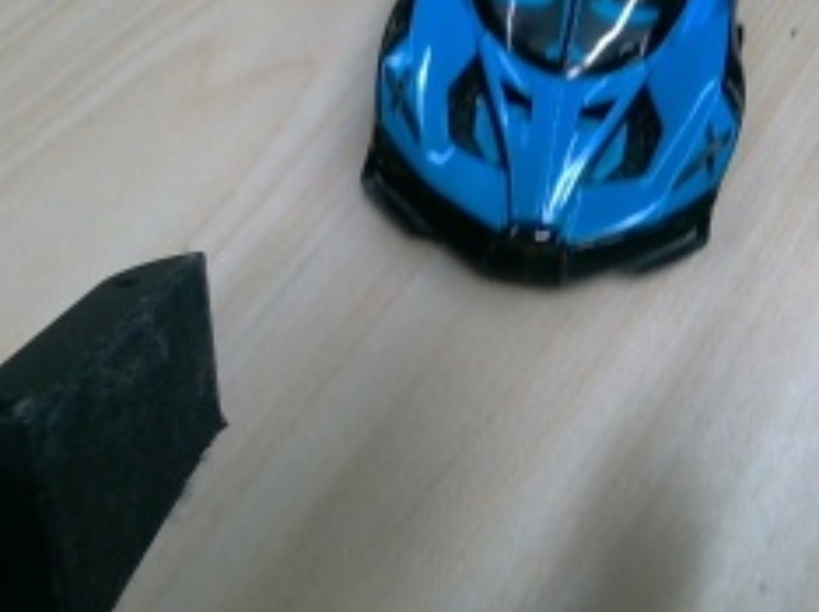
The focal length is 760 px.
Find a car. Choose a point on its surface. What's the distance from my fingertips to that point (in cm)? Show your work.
Where the fingertips would meet: at (527, 291), depth ≈ 11.4 cm
Car: at (561, 75), depth ≈ 13.9 cm
Ahead = object depth - fingertip depth = 13.9 - 11.4 = 2.5 cm
Right of the fingertips ≈ 0.9 cm
Down from the fingertips ≈ -3.8 cm
Total distance = √(ahead² + right² + down²) = √(2.5² + 0.9² + (-3.8)²) = 4.6 cm
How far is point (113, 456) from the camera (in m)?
0.071
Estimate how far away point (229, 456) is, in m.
0.127
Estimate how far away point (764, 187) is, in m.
0.156
